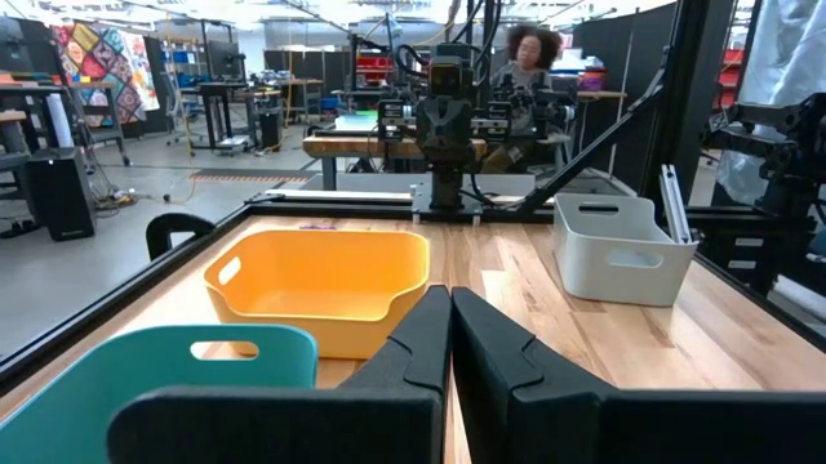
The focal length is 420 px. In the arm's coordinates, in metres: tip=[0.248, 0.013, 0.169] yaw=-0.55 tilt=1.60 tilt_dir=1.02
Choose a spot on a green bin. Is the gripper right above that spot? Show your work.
Green bin: at (53, 432)
Where the gripper would land: below the image
Error right in the image ≈ -0.213 m
Error up in the image ≈ 0.086 m
Image right, in the arm's axes = (cos(yaw), sin(yaw)) = (cos(-0.55), sin(-0.55)) = (0.853, -0.523)
Image up, in the arm's axes = (-sin(yaw), cos(yaw)) = (0.523, 0.853)
Move = error right × image right + error up × image up = -0.213 × (0.853, -0.523) + 0.086 × (0.523, 0.853) = (-0.137, 0.185) m
Target = tip + move = (0.248, 0.013) + (-0.137, 0.185) = (0.111, 0.198) m
Length of the move = √((-0.137)² + 0.185²) = 0.230 m
Lined up (within 0.02 m)? 0.230 ≥ 0.02, so no
